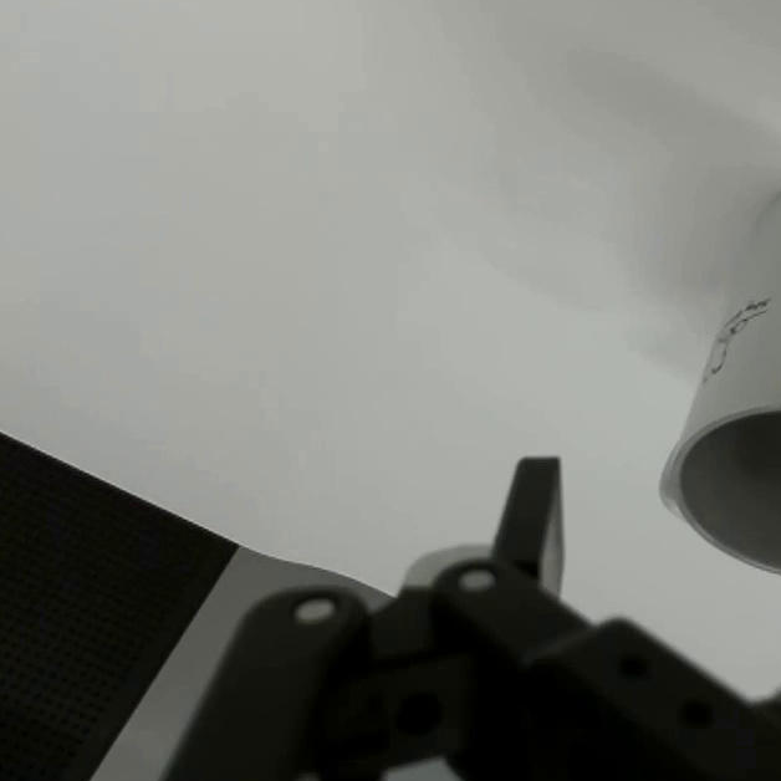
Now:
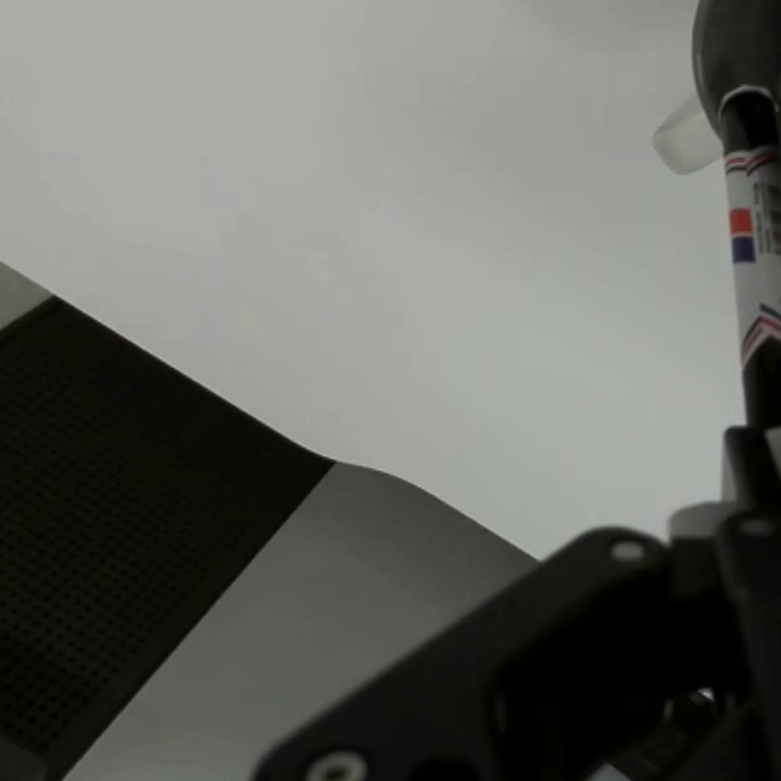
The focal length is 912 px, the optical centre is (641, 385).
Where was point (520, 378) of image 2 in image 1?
[445, 517]
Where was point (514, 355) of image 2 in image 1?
[438, 501]
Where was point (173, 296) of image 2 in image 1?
[110, 439]
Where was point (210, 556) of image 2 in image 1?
[169, 596]
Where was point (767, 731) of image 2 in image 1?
on the gripper
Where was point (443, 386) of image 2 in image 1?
[375, 516]
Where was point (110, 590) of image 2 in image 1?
[78, 644]
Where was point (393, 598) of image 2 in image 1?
hidden
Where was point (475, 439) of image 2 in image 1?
[409, 553]
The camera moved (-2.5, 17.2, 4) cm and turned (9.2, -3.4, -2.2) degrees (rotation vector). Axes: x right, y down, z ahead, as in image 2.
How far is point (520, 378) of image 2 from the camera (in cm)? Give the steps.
In image 1: (445, 517)
Lens distortion: small
With the camera's turn undone = (445, 517) rotated by (-9.2, 3.4, 2.2) degrees = (487, 662)
Shift in y = 662 - 378 = 284 px
Pixels from centre = 662 - 385 = 277 px
Depth = (focal length * move down - pixels from centre * move ahead) / shift = (912 * 17.2 - 277 * 4) / 284 = (15686.4 - 1108) / 284 = 14578.4 / 284 = 51.3 cm
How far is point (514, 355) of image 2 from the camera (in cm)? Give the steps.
In image 1: (438, 501)
Lens distortion: small
With the camera's turn undone = (438, 501) rotated by (-9.2, 3.4, 2.2) degrees = (481, 645)
Shift in y = 645 - 355 = 290 px
Pixels from centre = 645 - 385 = 260 px
Depth = (focal length * move down - pixels from centre * move ahead) / shift = (912 * 17.2 - 260 * 4) / 290 = (15686.4 - 1040) / 290 = 14646.4 / 290 = 50.5 cm
